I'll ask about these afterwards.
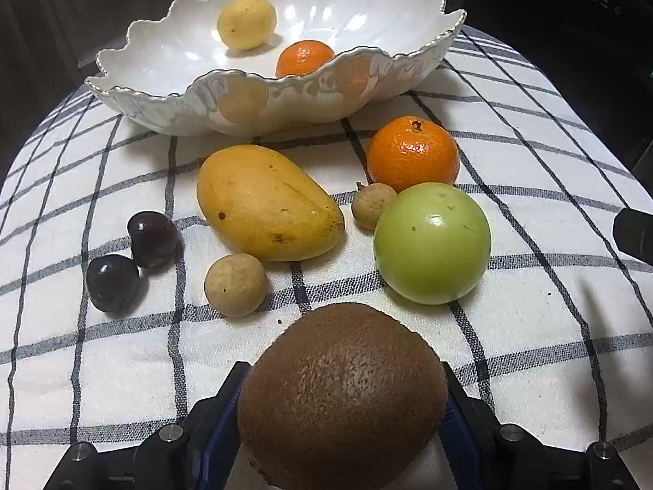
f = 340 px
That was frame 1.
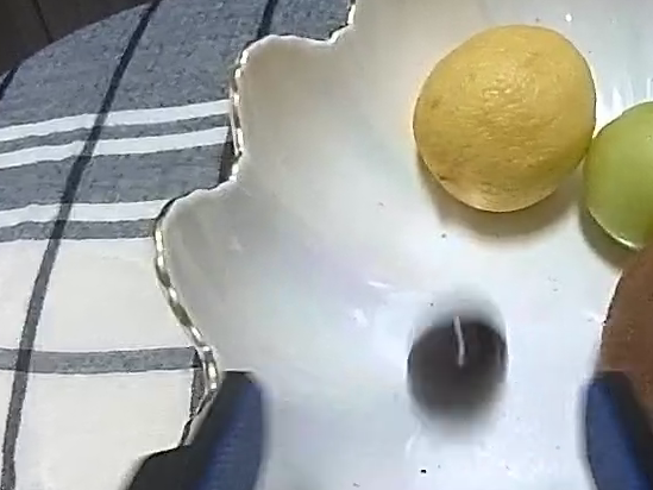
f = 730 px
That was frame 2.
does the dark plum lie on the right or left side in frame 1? left
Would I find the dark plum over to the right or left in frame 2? right
